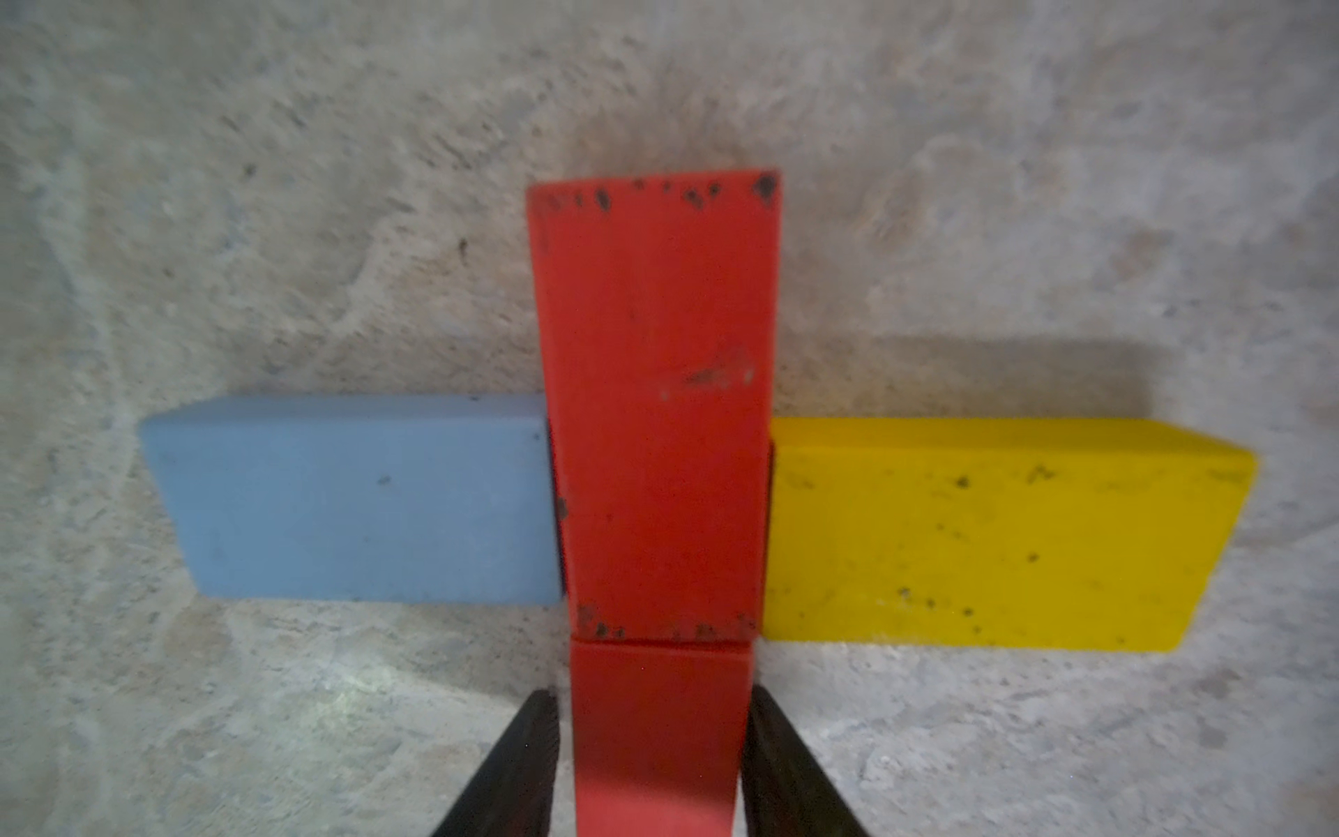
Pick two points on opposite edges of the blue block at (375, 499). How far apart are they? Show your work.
Physical span ≈ 5.9 cm
Opposite edges: (163, 501), (552, 499)
Span in pixels = √((552 − 163)² + (501 − 499)²) = 389 px
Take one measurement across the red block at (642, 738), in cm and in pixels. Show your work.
Physical span ≈ 2.8 cm
Opposite edges: (574, 738), (743, 738)
Span in pixels = 743 − 574 = 169 px
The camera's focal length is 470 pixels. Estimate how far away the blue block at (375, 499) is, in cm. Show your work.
Distance = focal length × physical span ÷ span in pixels = 470 × 5.9 ÷ 389 = 7.1 cm
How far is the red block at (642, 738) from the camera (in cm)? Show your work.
Distance = focal length × physical span ÷ span in pixels = 470 × 2.8 ÷ 169 = 7.8 cm
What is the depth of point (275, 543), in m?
0.071
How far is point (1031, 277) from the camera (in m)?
0.063
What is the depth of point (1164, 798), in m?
0.091
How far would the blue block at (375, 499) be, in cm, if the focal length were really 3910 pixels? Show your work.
Distance = focal length × physical span ÷ span in pixels = 3910 × 5.9 ÷ 389 = 59.3 cm
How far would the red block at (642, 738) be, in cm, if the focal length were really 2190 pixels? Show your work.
Distance = focal length × physical span ÷ span in pixels = 2190 × 2.8 ÷ 169 = 36.3 cm
